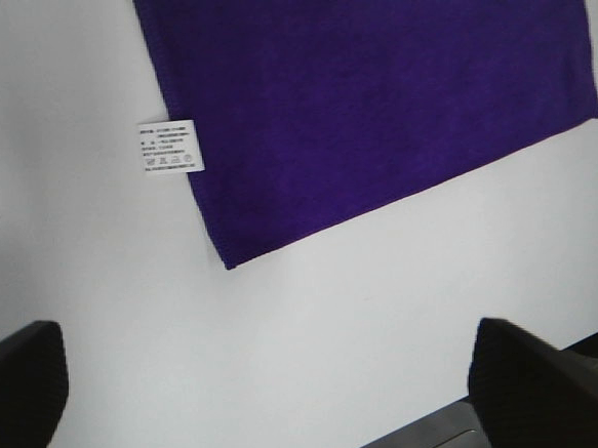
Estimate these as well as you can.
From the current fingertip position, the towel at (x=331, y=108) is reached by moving one inch to the right, one inch up and seven inches forward.
